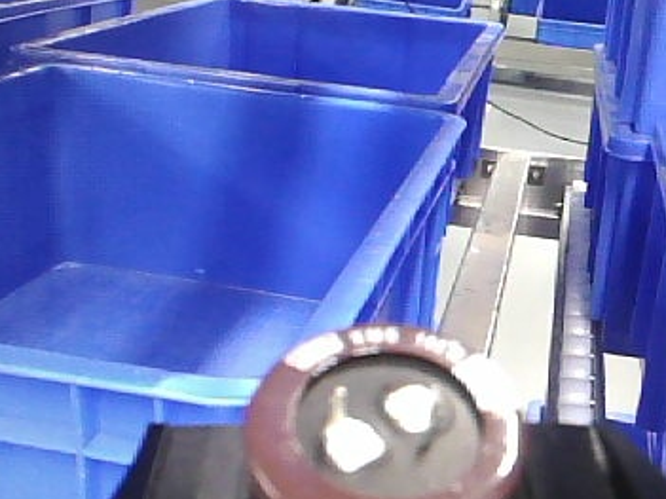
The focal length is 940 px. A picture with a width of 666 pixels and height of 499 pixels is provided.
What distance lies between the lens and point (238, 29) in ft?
3.718

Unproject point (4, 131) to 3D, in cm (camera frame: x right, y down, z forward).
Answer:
(-22.3, -8.0, 65.3)

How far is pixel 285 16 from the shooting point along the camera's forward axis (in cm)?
111.1

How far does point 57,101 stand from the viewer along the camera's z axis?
70.4cm

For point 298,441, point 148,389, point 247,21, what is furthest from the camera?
point 247,21

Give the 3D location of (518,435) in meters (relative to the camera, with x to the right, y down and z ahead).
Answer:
(0.019, 0.019, 0.096)

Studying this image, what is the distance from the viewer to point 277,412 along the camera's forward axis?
97 mm

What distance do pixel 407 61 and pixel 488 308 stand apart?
0.439 m

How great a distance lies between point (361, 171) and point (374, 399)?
1.891 feet

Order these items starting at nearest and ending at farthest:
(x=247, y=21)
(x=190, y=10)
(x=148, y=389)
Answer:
(x=148, y=389) → (x=190, y=10) → (x=247, y=21)

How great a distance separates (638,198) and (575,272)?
21.7cm

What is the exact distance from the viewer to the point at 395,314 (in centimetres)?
50.5

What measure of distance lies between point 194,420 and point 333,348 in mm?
189

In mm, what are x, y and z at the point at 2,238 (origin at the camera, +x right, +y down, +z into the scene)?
(-229, -8, 669)

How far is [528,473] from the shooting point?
0.099m

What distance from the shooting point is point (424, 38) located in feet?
3.513

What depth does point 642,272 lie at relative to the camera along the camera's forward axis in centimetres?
63.8

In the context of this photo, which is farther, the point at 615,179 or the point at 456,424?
the point at 615,179

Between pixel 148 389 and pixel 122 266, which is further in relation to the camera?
pixel 122 266

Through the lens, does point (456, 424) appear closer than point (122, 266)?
Yes

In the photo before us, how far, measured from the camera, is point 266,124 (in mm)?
678

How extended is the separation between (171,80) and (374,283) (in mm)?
373

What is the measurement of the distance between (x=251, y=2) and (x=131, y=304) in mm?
540
